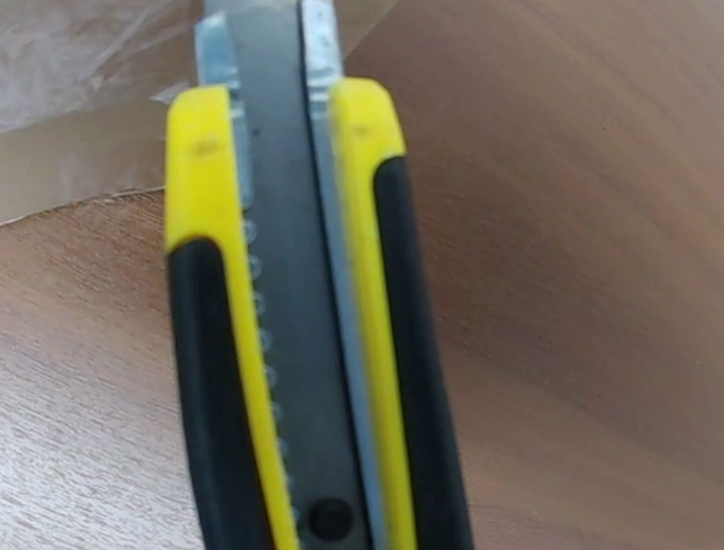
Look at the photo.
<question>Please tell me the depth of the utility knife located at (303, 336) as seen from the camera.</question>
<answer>63 millimeters</answer>
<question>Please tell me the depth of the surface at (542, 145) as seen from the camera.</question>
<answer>276 millimeters</answer>
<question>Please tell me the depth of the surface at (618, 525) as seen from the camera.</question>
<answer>287 millimeters</answer>
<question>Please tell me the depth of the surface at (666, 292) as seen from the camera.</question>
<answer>306 millimeters</answer>
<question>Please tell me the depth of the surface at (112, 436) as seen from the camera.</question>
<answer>199 millimeters</answer>
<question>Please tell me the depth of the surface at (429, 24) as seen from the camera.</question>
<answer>258 millimeters</answer>
